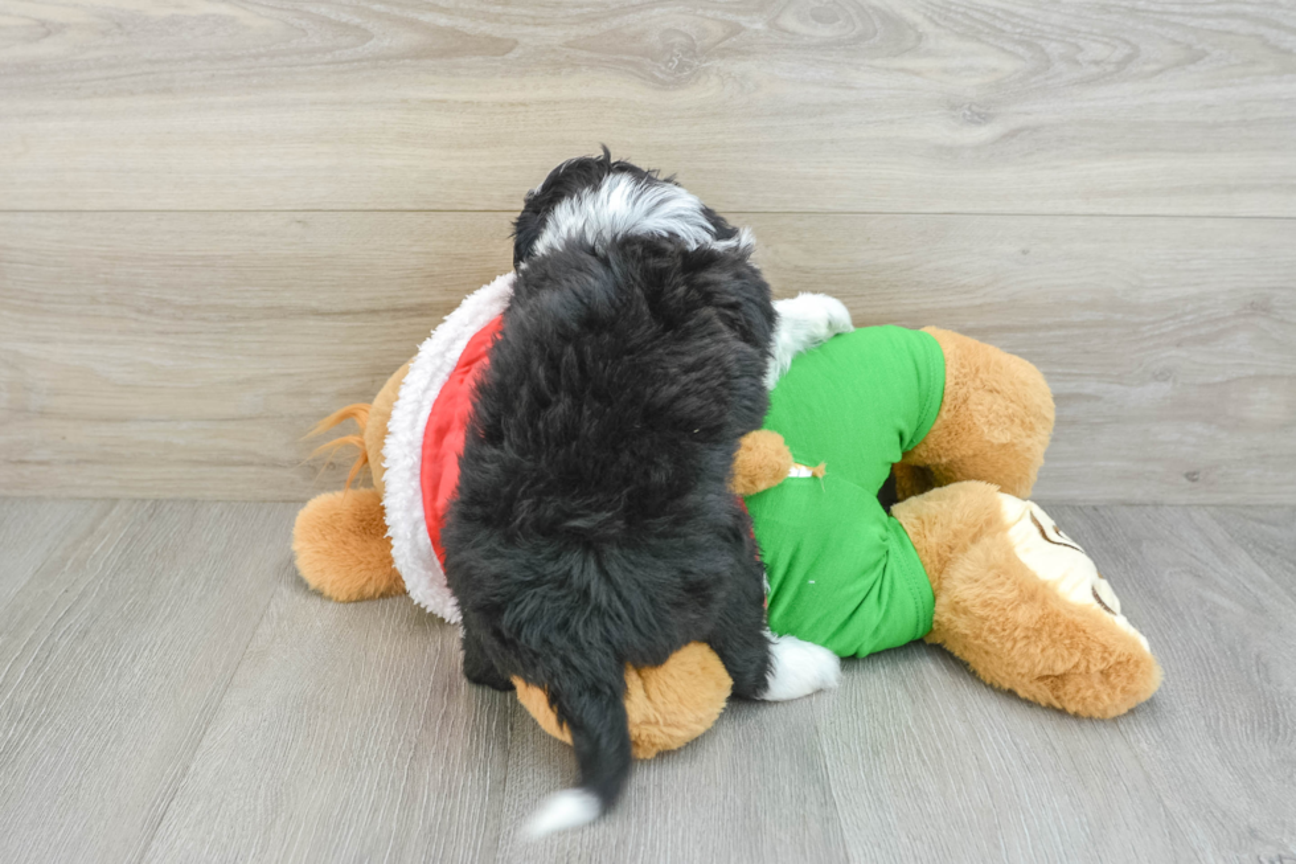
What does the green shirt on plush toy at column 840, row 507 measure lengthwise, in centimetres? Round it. roughly 18 centimetres
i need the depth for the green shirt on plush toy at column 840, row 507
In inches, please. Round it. roughly 23 inches
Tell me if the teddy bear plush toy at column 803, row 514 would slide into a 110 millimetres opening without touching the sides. no
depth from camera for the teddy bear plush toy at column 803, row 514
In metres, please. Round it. roughly 0.59 metres
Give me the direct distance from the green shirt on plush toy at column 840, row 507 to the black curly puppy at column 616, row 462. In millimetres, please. roughly 156 millimetres
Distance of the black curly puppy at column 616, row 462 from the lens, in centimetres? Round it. roughly 50 centimetres
